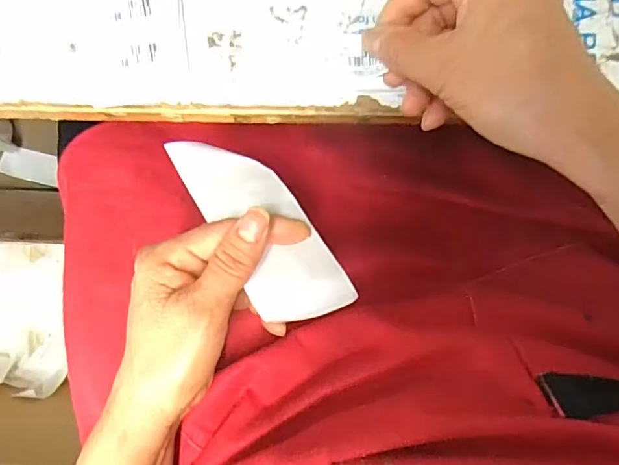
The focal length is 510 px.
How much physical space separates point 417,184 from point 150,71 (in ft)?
0.720

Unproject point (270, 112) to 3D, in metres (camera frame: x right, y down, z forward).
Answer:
(-0.023, -0.073, 0.309)

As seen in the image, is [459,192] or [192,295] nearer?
[192,295]

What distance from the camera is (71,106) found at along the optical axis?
0.990 ft

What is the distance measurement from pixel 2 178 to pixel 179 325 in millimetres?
812

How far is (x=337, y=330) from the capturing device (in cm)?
30.8

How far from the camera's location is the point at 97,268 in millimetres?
380

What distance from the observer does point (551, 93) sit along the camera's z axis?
0.706ft

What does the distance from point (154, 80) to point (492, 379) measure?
244 millimetres

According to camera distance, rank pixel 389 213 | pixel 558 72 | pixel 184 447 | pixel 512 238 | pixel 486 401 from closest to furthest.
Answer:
pixel 558 72
pixel 486 401
pixel 184 447
pixel 512 238
pixel 389 213

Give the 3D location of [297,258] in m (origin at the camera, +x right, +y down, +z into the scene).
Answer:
(-0.007, 0.015, 0.284)

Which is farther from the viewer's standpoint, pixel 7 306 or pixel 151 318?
pixel 7 306

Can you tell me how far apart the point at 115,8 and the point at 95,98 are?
0.169 feet

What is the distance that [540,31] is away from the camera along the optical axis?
0.216 metres

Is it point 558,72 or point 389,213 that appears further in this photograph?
point 389,213

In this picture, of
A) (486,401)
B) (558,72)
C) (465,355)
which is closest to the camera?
(558,72)

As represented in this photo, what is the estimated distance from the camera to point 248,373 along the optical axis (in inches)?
11.91

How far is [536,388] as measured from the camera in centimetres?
24.5

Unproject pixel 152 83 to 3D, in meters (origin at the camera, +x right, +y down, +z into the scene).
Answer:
(-0.091, -0.086, 0.297)

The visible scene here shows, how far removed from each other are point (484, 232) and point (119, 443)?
0.900 ft

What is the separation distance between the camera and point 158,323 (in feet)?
0.821

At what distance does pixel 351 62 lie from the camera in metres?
0.290

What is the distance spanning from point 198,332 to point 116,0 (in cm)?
19.2
